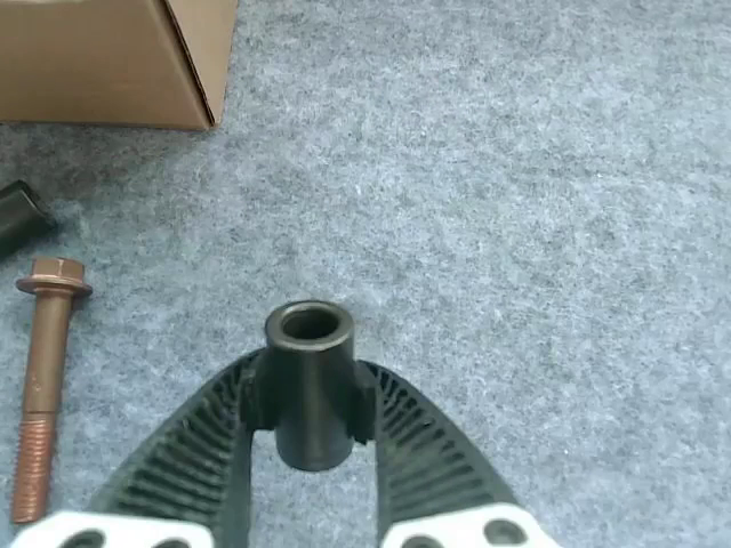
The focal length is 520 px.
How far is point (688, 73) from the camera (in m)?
0.200
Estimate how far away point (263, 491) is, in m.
0.148
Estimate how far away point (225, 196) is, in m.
0.178
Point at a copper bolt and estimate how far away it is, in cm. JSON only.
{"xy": [54, 280], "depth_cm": 15.2}
